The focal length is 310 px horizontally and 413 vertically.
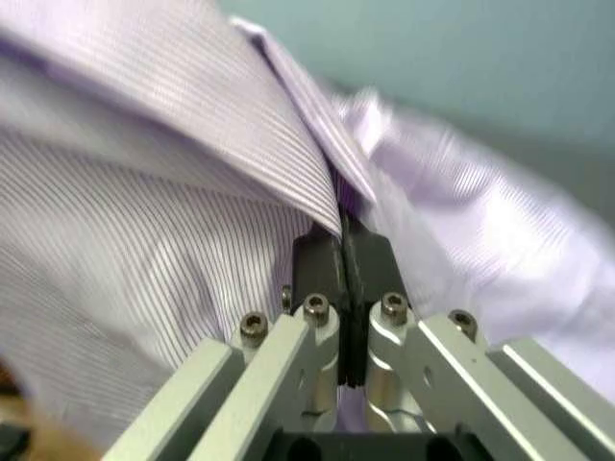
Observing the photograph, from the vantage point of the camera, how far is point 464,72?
50.0 centimetres

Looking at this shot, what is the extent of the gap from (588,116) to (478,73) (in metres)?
0.149

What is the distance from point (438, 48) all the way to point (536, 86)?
15.0 cm

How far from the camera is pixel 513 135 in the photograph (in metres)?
0.485

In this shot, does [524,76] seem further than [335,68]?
No

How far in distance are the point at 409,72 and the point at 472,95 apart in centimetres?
11.4

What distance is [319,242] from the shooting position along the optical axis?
11.7cm

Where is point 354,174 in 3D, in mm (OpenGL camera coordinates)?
(20, 17, -122)

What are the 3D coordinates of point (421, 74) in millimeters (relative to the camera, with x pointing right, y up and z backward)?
(211, 211, -553)

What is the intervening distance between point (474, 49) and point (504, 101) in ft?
0.253

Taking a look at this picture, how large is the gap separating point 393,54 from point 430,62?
0.073 meters

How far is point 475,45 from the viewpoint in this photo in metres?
0.471

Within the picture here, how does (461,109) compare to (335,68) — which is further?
(335,68)

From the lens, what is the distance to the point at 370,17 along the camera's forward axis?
0.571 metres

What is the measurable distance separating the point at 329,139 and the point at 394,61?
0.527 meters

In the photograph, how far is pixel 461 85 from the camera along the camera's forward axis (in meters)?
0.512

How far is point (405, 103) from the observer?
600mm

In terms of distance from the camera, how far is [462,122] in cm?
53.5

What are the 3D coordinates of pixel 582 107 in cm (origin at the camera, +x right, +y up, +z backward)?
(37.7, 12.6, -41.3)

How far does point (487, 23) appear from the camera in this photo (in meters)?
0.445
